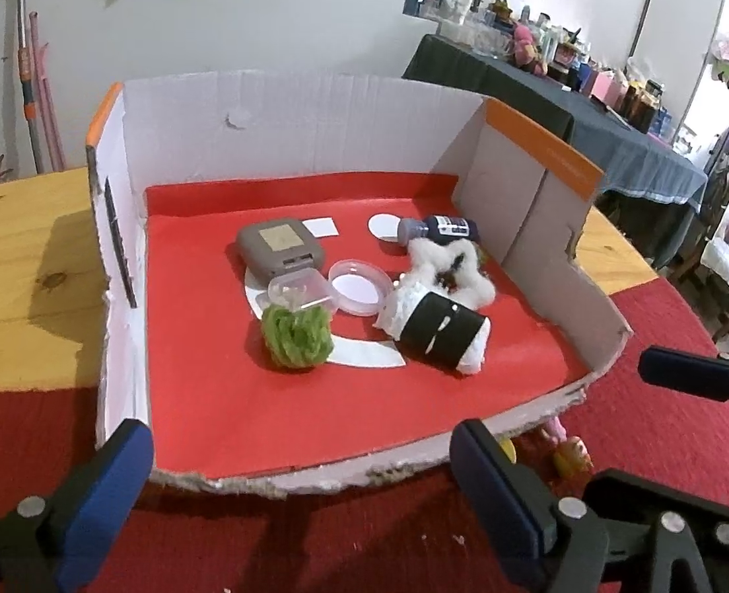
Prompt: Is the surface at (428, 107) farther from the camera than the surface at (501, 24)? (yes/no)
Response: No

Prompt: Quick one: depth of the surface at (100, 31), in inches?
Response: 29.9in

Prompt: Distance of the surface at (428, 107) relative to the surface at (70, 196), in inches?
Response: 12.3in

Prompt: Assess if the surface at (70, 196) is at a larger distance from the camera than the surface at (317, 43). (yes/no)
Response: No

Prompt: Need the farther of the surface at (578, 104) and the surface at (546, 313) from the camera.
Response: The surface at (578, 104)

